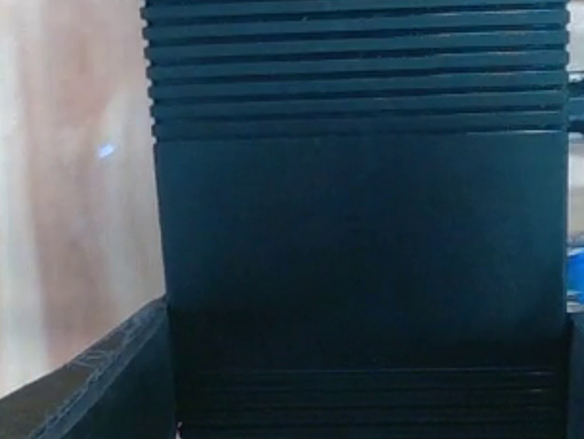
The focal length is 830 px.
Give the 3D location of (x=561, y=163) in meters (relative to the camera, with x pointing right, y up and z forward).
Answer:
(0.041, 0.008, 0.121)

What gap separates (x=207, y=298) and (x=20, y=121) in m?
0.059

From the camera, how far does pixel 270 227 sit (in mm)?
129

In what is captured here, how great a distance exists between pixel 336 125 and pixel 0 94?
0.243 ft

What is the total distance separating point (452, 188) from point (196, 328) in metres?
0.046

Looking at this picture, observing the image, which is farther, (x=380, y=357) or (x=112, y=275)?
(x=112, y=275)

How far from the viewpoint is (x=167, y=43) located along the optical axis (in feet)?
0.417

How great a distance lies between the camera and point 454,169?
12.3 cm

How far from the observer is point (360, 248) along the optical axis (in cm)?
12.8

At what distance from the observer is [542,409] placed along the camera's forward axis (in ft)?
0.421

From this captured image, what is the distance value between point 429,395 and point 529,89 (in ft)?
0.165

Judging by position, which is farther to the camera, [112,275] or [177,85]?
[112,275]

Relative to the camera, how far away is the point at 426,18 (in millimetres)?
119

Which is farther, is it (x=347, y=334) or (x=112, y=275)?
(x=112, y=275)

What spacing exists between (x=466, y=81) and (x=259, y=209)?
0.121 ft

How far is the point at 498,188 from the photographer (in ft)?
0.404

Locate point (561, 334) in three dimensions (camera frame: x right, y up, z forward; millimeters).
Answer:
(43, -18, 126)

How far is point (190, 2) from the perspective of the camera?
125 mm

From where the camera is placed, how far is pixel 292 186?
0.128m

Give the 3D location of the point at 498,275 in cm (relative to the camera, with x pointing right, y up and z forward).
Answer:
(3.2, -0.9, 12.5)

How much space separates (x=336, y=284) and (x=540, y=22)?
0.165 feet
